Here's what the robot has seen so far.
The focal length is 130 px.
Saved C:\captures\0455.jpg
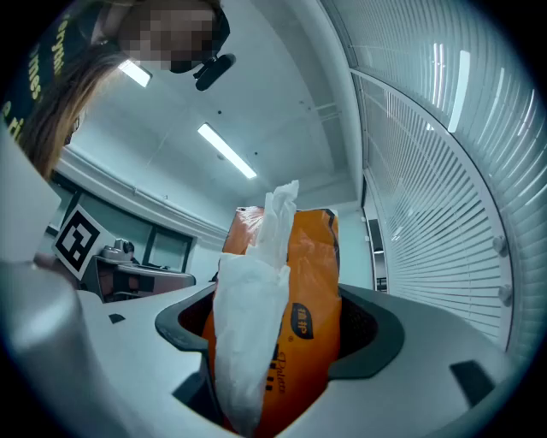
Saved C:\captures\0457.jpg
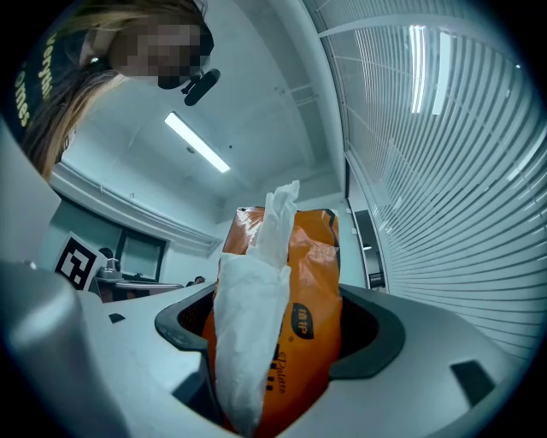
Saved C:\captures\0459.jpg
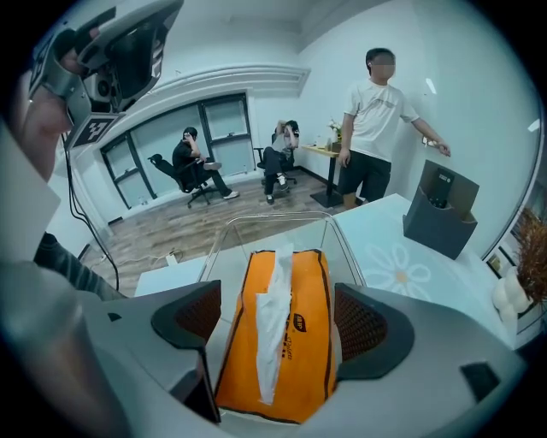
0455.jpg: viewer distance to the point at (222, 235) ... 3.19 m.
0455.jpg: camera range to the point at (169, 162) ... 2.12 m.
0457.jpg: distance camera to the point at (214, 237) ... 2.80 m.
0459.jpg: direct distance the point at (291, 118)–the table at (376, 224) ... 2.91 m.
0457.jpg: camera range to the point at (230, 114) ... 1.72 m.
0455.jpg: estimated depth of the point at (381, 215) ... 1.03 m.
